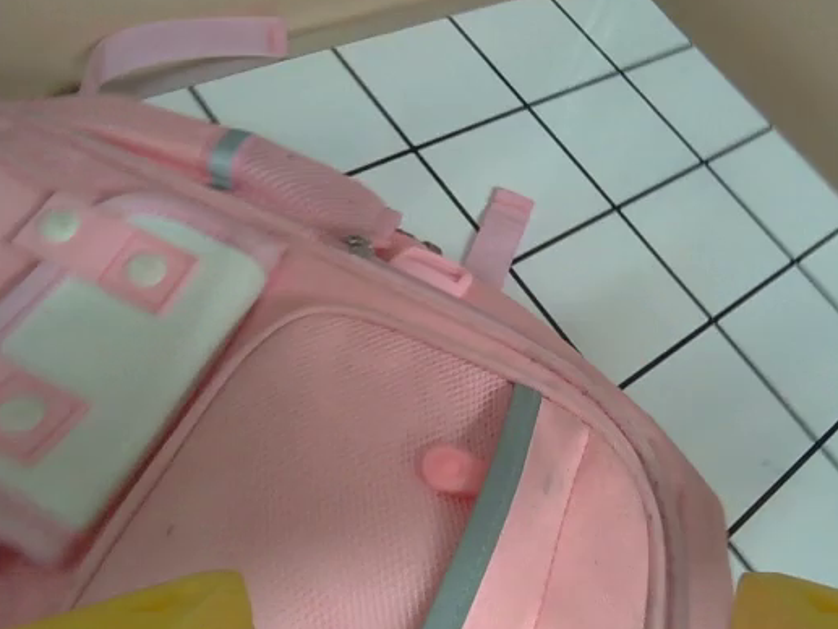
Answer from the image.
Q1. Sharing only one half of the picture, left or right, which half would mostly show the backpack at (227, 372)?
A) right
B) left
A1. B

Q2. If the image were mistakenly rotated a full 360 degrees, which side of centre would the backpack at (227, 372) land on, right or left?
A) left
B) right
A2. A

